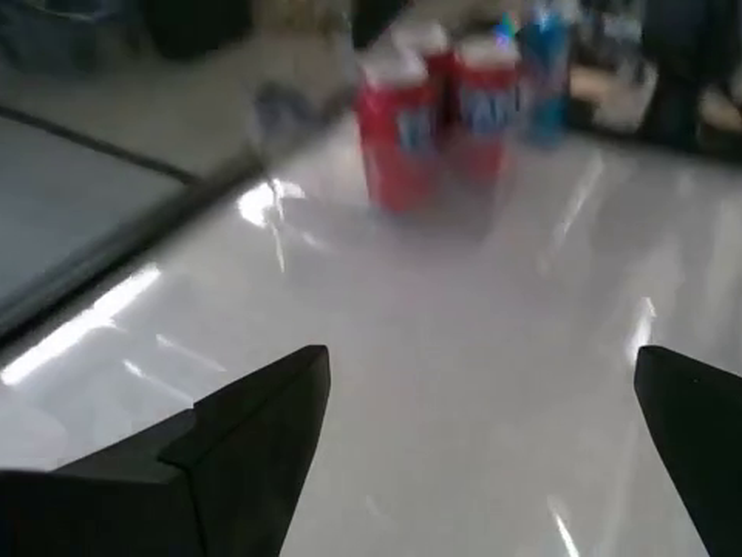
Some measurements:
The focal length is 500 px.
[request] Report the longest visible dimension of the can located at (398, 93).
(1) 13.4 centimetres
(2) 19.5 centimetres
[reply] 1
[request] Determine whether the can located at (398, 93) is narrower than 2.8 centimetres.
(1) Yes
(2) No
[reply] 2
